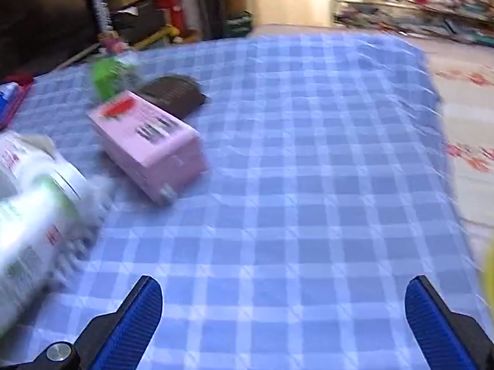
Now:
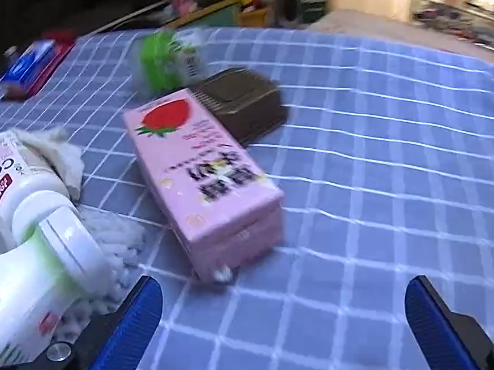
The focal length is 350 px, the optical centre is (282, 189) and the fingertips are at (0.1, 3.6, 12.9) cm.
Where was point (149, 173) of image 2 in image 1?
[113, 140]
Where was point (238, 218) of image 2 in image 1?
[173, 150]
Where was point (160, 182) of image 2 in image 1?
[121, 142]
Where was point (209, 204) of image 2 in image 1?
[154, 147]
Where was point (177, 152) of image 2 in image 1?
[129, 125]
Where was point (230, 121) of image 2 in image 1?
[163, 107]
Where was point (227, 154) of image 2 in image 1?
[162, 119]
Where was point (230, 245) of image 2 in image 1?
[170, 170]
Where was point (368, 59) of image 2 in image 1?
[264, 51]
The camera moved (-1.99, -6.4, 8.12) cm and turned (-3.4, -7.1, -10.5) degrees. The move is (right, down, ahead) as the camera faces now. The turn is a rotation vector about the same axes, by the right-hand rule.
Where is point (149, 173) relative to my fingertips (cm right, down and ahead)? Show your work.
Same point in image 1: (113, 140)
Lens distortion: too large to triangulate
Depth ≈ 17.1 cm
Right of the camera ≈ -6.8 cm
Down from the camera ≈ -0.8 cm
Offset = (right, down, depth) - fingertips = (-6.8, -0.8, 17.1) - (0.1, 3.6, 12.9) = (-6.9, -4.4, 4.2) cm
Would the fingertips close on that exact spot? no
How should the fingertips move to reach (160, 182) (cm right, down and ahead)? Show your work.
Same point in image 1: (121, 142)
Lens distortion: too large to triangulate
Depth ≈ 16.4 cm
Right of the camera ≈ -6.0 cm
Down from the camera ≈ -0.4 cm
Offset = (right, down, depth) - fingertips = (-6.0, -0.4, 16.4) - (0.1, 3.6, 12.9) = (-6.1, -4.0, 3.5) cm
Would the fingertips close on that exact spot? no
